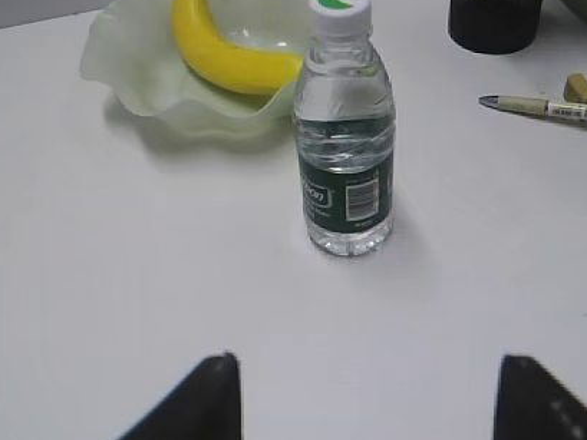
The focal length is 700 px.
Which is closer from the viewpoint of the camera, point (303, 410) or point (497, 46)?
point (303, 410)

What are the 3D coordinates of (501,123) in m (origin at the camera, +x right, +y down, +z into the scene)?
(0.158, -0.073, 0.526)

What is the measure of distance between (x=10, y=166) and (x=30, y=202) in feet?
0.152

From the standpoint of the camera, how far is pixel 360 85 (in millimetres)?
365

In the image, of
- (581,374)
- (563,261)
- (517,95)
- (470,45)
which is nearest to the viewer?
(581,374)

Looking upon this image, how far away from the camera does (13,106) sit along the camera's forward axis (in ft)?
1.946

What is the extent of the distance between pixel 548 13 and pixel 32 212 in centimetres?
46.3

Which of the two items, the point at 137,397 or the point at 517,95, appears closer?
the point at 137,397

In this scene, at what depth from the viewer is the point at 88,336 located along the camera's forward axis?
0.429m

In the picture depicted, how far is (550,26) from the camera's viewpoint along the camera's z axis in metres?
0.609

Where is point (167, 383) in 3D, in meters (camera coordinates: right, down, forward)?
(-0.070, 0.091, 0.402)

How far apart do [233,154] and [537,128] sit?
0.752 ft

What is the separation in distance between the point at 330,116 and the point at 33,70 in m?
0.355

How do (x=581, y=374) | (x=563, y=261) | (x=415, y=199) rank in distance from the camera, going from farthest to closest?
(x=415, y=199)
(x=563, y=261)
(x=581, y=374)

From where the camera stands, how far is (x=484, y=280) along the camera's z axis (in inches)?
16.85

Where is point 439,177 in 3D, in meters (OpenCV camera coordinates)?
(0.104, -0.031, 0.494)

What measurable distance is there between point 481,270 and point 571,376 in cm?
8.5

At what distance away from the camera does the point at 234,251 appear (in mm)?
463

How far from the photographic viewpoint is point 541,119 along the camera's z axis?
526mm

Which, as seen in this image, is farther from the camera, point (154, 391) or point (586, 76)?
point (586, 76)

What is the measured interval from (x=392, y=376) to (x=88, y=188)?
0.859ft

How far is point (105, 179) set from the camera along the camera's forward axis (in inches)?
20.56

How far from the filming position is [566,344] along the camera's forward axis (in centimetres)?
39.2
